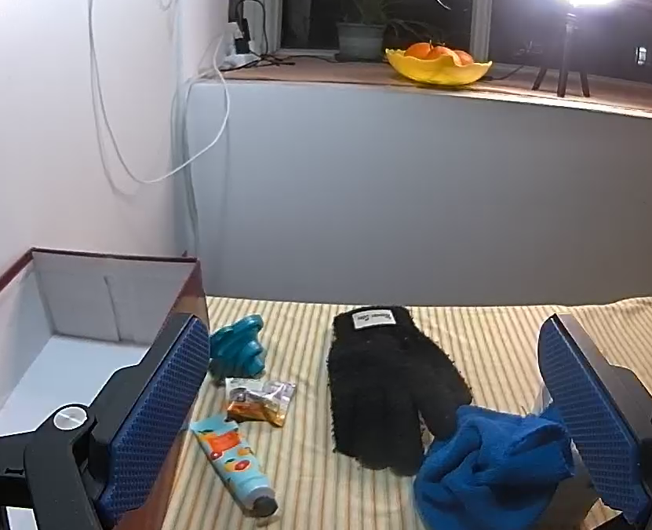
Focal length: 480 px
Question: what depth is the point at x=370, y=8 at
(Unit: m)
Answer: 1.260

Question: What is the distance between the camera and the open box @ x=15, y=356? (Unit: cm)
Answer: 38.7

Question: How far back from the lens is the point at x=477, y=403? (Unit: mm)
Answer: 398

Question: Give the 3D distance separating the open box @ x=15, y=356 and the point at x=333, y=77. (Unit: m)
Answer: 0.698

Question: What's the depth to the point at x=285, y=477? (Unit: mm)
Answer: 334

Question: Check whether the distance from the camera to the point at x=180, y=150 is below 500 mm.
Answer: no

